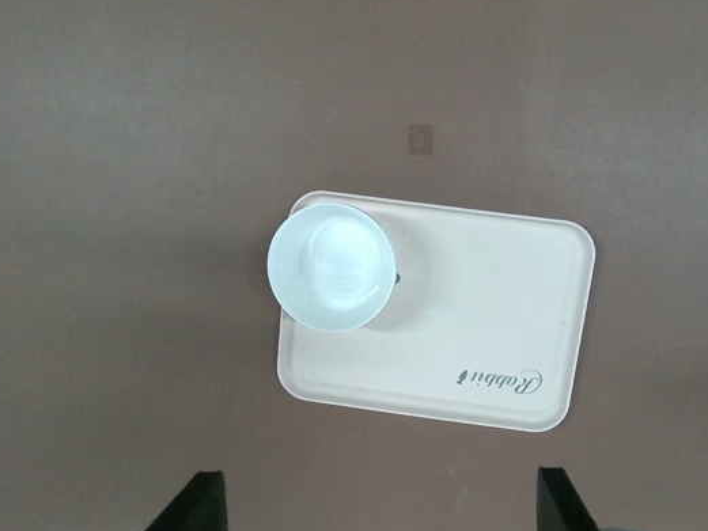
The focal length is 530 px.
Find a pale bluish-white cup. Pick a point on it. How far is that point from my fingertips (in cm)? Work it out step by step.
Where the fingertips would meet: at (384, 479), depth ≈ 16.4 cm
Pale bluish-white cup: at (333, 273), depth ≈ 52.8 cm
Ahead = object depth - fingertip depth = 52.8 - 16.4 = 36.4 cm
Right of the fingertips ≈ -7.3 cm
Down from the fingertips ≈ -6.9 cm
Straight-line distance = √(ahead² + right² + down²) = √(36.4² + (-7.3)² + (-6.9)²) = 37.8 cm
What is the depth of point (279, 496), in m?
0.586
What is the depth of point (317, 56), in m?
0.512
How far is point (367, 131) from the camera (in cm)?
52.0
